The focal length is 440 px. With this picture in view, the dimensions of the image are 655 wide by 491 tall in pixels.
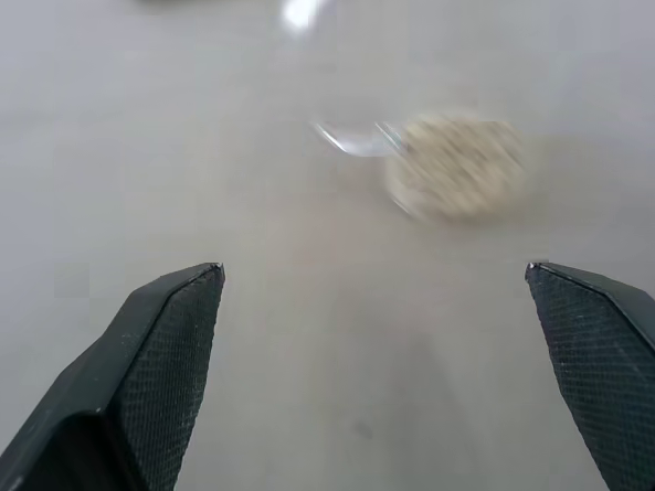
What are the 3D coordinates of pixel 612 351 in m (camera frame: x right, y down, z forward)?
(0.047, 0.018, 0.070)

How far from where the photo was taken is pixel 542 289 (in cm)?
9.6

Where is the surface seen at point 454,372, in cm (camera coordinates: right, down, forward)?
(3.7, 3.7, 12.5)

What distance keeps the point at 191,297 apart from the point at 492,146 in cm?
15.9

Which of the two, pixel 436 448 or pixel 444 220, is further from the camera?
pixel 444 220

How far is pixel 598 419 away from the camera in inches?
2.89

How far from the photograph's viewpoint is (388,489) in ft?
0.328

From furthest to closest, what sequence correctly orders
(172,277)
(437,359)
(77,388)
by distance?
(437,359) → (172,277) → (77,388)

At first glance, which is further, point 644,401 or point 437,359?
point 437,359

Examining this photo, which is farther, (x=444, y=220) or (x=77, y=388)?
(x=444, y=220)

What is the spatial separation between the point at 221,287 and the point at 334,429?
4.9 centimetres

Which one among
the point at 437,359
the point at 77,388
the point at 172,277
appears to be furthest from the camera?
the point at 437,359

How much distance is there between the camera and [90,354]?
0.209 feet

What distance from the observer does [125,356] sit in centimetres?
6.2

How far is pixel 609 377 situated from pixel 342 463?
0.065 metres

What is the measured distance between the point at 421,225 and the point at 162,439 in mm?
128

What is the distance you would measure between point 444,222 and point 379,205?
2.8 centimetres

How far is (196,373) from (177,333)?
0.012 m

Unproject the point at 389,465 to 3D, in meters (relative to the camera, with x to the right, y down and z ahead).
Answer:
(0.015, 0.054, 0.106)

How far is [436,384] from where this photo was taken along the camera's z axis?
124 millimetres

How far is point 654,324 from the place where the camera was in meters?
0.065

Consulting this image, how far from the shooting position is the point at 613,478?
0.069 metres

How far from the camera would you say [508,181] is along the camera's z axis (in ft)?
0.598
